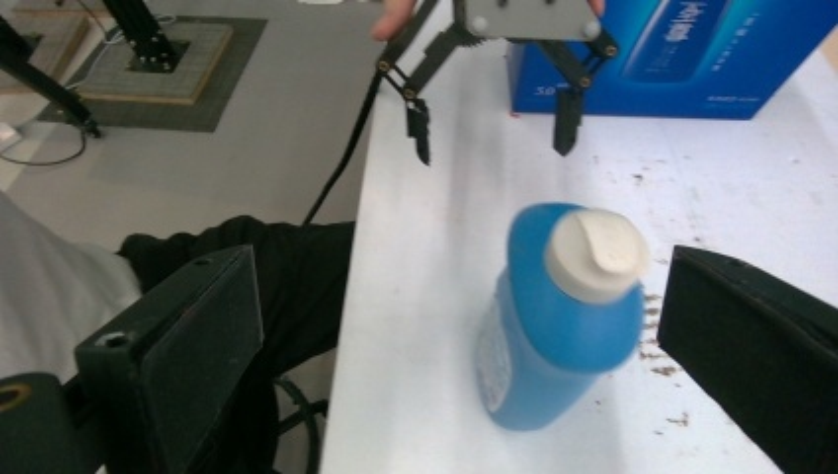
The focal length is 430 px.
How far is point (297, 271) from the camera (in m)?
0.494
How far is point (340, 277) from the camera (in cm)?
49.1
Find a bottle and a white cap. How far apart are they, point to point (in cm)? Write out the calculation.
Bottle: pixel (562, 324), depth ≈ 15.8 cm
White cap: pixel (597, 251), depth ≈ 13.8 cm
Offset across the image ≈ 2.8 cm
Depth offset = 15.8 - 13.8 = 2.0 cm
Straight-line distance = √(offset across the image² + depth offset²) = √(2.8² + 2.0²) = 3.4 cm
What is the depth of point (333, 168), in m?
1.264
